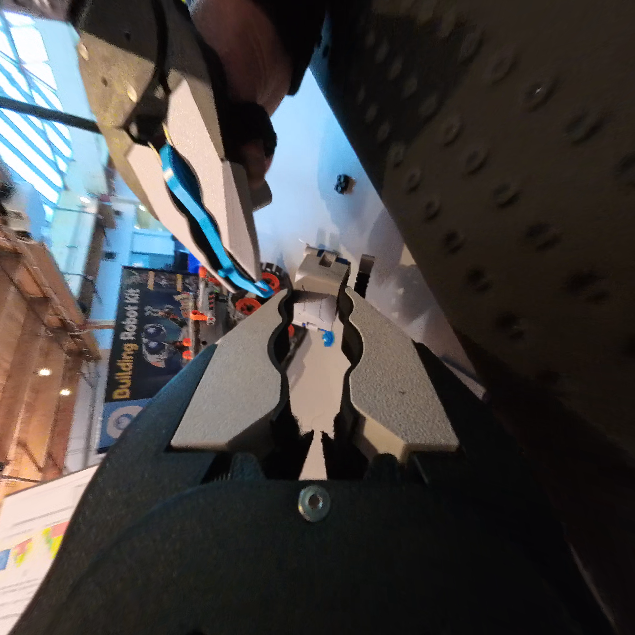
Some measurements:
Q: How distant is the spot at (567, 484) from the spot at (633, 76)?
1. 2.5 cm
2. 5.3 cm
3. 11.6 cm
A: 3.
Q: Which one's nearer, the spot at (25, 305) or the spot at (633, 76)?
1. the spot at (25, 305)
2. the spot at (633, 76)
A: 2.
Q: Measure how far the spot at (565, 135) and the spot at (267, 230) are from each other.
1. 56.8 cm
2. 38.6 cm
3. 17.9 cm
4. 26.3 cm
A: 2.
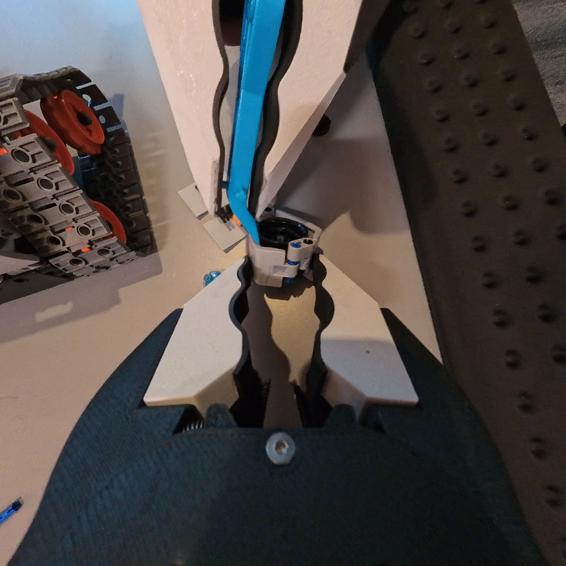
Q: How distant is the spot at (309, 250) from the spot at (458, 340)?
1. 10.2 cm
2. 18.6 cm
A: 1.
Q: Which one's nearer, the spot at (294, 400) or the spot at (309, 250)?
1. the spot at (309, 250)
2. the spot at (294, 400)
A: 1.
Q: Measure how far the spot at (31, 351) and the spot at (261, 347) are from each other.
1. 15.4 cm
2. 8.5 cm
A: 1.
